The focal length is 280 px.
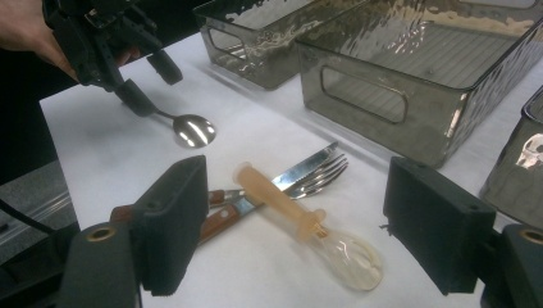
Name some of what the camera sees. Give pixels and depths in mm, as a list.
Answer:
- pale plastic spoon (301, 225): 190 mm

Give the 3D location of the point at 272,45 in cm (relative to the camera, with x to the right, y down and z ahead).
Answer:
(0.1, -12.1, 30.9)

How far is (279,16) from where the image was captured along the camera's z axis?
47.0 cm

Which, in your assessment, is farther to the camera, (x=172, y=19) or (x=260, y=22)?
(x=172, y=19)

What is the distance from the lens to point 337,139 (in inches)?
10.49

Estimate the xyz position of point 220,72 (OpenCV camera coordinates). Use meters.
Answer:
(-0.072, -0.117, 0.399)

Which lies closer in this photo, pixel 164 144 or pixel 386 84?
pixel 386 84

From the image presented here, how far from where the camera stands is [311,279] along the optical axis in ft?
0.590

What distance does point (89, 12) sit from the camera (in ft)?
0.824

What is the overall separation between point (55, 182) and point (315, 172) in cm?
144.0

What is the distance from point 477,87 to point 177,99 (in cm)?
32.2

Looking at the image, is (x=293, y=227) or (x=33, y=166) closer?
(x=293, y=227)

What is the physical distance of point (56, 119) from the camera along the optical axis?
0.382 metres

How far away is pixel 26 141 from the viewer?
3.741 ft

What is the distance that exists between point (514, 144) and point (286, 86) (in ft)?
0.777

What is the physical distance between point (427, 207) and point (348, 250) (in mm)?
119

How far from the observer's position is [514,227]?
64 millimetres

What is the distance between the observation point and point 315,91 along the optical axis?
0.276 meters
